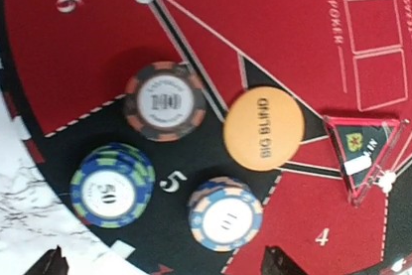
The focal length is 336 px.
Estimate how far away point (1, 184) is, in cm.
18.5
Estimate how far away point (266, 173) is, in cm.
19.0
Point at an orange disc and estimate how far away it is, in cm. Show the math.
Location: (263, 128)
Endpoints: (263, 86), (263, 171)
Span in the image = 171 - 86 = 85 px
True span: about 4.9 cm
Distance = focal length * true span / span in the image = 336 * 4.9 / 85 = 19.4 cm
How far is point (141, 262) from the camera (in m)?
0.190
